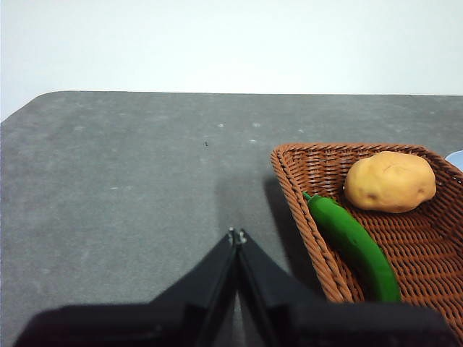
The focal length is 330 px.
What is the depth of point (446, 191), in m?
0.344
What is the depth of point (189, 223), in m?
0.347
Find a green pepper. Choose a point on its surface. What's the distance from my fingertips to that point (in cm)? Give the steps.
Where the fingertips would meet: pixel (236, 240), depth ≈ 13.3 cm
Green pepper: pixel (354, 246), depth ≈ 27.4 cm
Ahead = object depth - fingertip depth = 27.4 - 13.3 = 14.1 cm
Right of the fingertips ≈ 9.8 cm
Down from the fingertips ≈ 3.3 cm
Straight-line distance = √(ahead² + right² + down²) = √(14.1² + 9.8² + 3.3²) = 17.5 cm
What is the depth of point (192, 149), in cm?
50.0
